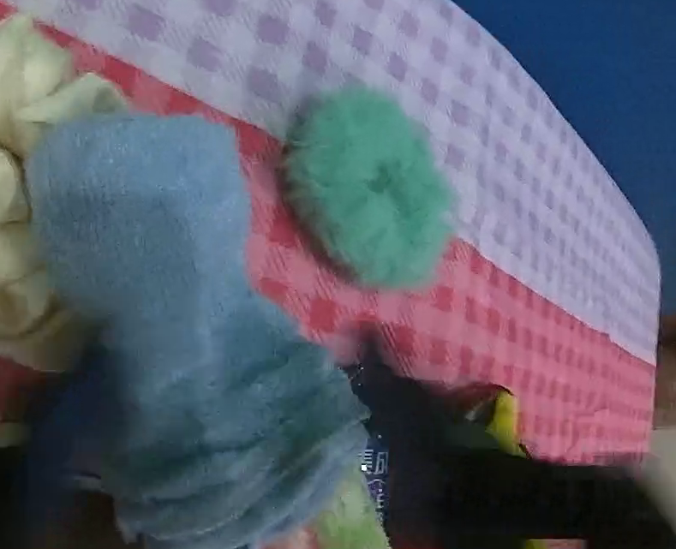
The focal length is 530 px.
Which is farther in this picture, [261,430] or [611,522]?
[261,430]

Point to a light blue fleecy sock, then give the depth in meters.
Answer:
(179,302), 0.111 meters

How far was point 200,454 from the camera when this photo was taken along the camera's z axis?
0.109 meters

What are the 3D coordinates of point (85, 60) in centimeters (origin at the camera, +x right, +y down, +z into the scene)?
(-8.1, -6.9, 14.6)

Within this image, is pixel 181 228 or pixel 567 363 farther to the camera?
pixel 567 363

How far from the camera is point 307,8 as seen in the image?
0.695 feet

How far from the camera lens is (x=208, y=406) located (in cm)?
11.2

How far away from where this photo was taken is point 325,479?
4.98 inches

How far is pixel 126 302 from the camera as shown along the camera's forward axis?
0.350 ft

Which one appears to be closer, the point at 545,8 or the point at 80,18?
the point at 80,18

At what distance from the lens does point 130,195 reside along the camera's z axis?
0.105 m

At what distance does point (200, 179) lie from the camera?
0.374 ft

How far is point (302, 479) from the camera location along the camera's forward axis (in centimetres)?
12.0

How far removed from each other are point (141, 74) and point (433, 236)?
132mm

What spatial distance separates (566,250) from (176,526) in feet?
1.156

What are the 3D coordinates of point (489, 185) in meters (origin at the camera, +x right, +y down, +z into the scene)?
(0.091, -0.050, 0.301)

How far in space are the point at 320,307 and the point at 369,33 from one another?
136 mm

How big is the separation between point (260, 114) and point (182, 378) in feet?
0.386
